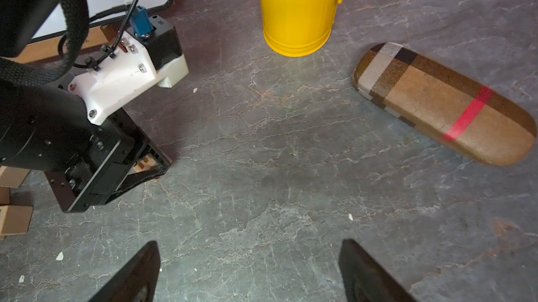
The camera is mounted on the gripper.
Test item: indicate whether the plaid case located at (431, 97) is located left or right of the gripper. Answer in JSON.
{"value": "right"}
How far forward along the gripper's pointing direction does the plaid case located at (431, 97) sit relative to the gripper's fingertips (mm)? A rough figure will do. Answer in JSON.
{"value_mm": 145}
